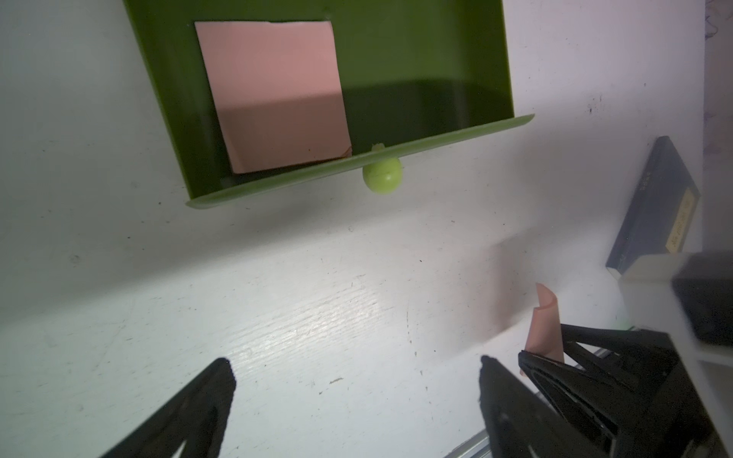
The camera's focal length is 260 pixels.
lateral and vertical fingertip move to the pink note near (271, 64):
Left: 0.056 metres; up: 0.100 metres.
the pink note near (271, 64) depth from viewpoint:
0.158 metres.
